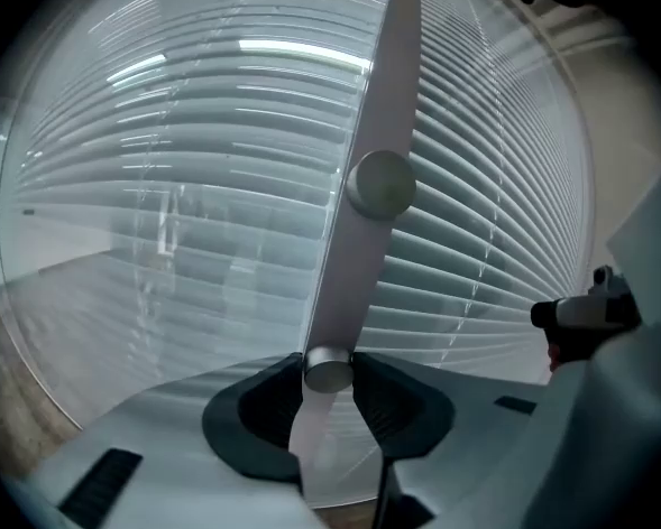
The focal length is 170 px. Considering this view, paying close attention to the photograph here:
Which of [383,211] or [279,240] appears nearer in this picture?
[383,211]

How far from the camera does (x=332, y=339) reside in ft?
0.33

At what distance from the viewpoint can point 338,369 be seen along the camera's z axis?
9.0 centimetres

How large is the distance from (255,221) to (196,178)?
5.7 cm

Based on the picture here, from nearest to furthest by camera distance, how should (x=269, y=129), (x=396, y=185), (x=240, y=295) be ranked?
(x=396, y=185), (x=269, y=129), (x=240, y=295)

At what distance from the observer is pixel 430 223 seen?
13.6 centimetres

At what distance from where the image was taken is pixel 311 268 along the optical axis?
0.450 feet

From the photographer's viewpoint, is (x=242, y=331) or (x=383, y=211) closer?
(x=383, y=211)

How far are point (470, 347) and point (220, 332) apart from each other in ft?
0.95

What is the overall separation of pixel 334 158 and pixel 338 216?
0.208ft

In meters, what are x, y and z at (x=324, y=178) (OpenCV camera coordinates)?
(-0.004, -0.065, 0.122)

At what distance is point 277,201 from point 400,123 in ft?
0.32

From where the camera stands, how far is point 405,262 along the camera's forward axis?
0.14 meters

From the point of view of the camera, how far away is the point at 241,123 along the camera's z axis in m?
0.09

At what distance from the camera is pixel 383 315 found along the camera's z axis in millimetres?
143

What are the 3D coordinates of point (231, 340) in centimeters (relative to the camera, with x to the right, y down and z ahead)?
(-9.2, 7.0, 13.6)

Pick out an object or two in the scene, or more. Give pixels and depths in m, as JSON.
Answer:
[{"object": "round metal cap", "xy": [327, 370], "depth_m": 0.089}]

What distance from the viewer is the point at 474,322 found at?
6.35 inches
